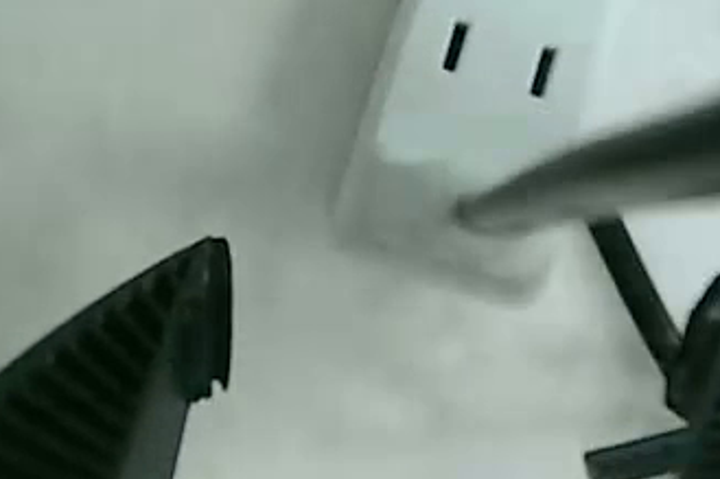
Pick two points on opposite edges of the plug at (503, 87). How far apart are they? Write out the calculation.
Physical size ≈ 2.8 cm
Endpoints: (385, 51), (581, 112)
Size in pixels = √((581 − 385)² + (112 − 51)²) = 205 px
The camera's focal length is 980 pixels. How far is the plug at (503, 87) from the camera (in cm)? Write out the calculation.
Depth = focal length × physical size / size in pixels = 980 × 2.8 / 205 = 13.4 cm
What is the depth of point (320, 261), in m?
0.149
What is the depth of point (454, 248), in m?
0.138
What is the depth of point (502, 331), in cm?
15.1
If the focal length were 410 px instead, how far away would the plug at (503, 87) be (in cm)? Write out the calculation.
Depth = focal length × physical size / size in pixels = 410 × 2.8 / 205 = 5.6 cm
